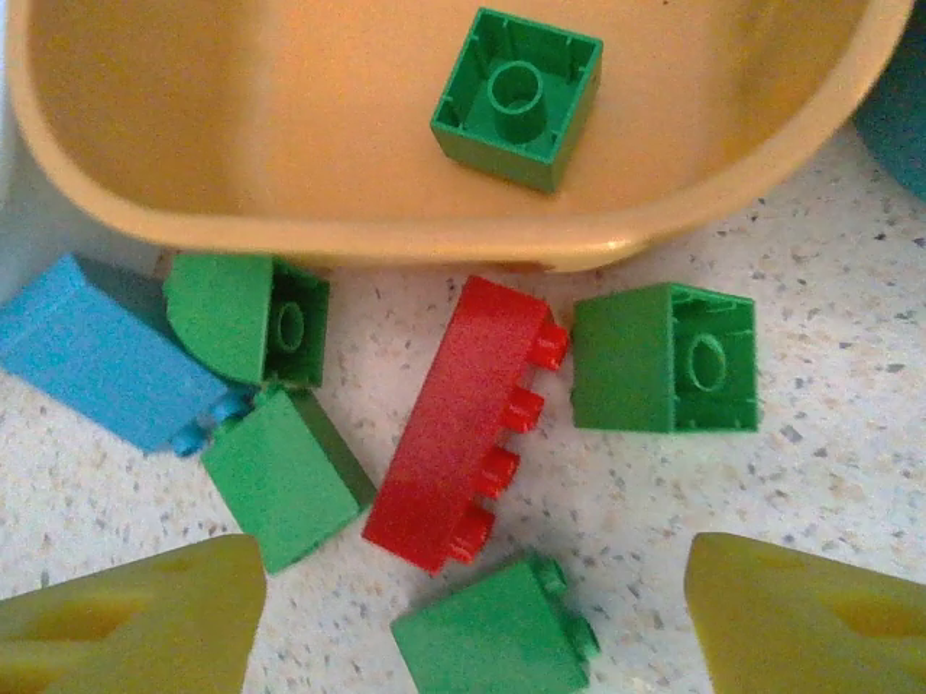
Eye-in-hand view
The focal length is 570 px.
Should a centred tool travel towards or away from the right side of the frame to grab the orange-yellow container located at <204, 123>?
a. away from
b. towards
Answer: a
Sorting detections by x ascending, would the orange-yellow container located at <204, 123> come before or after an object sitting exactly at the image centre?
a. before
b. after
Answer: a
